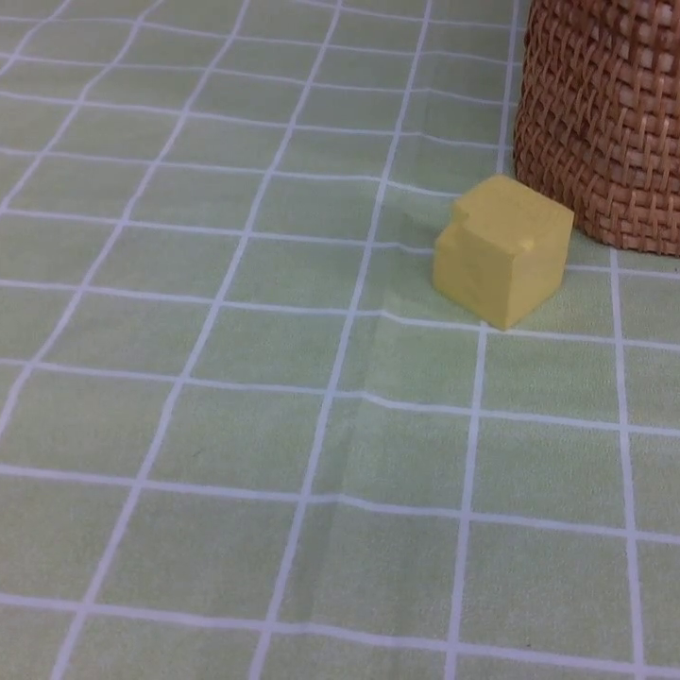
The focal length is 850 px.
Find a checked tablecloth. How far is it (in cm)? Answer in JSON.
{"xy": [125, 424], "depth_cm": 26.3}
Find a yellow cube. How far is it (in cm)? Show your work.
Location: (504, 250)
Endpoints: (471, 312), (534, 191)
Span in the image = sqrt((534 - 471)^2 + (312 - 191)^2) = 136 px
True span: about 4.8 cm
Distance = focal length * true span / span in the image = 850 * 4.8 / 136 = 30.0 cm
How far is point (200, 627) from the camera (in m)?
0.219
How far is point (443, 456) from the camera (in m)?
0.262
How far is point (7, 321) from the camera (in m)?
0.291
